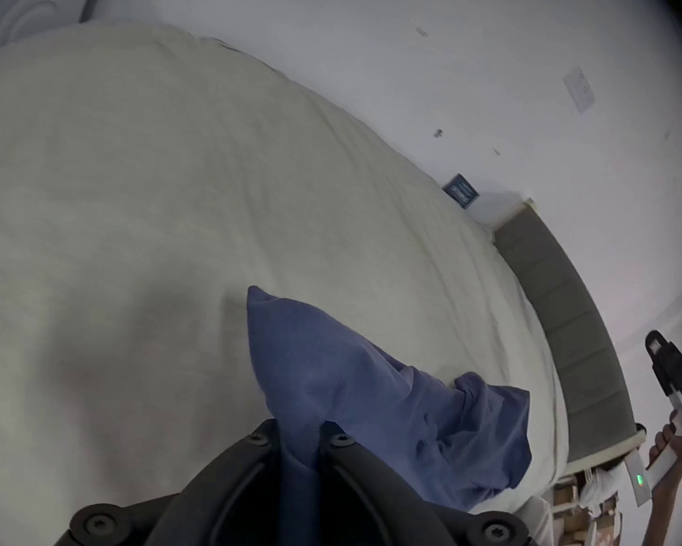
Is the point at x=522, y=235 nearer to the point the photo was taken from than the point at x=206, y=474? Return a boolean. false
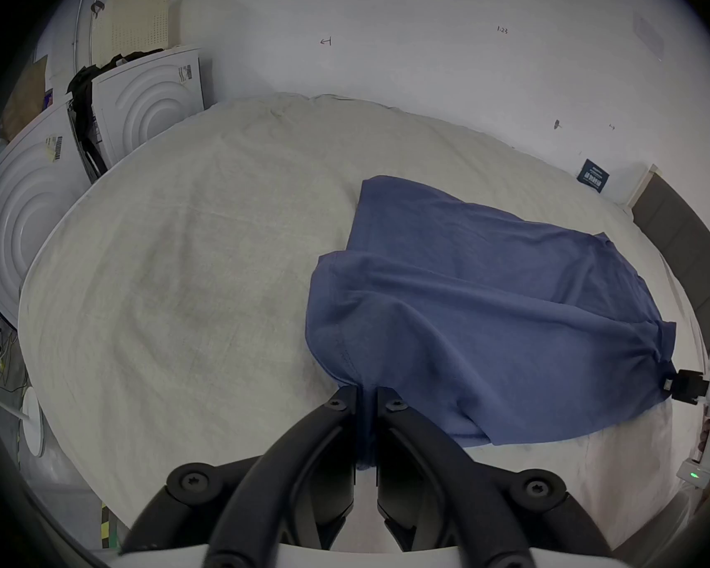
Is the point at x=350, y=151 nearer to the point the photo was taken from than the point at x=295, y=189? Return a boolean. false
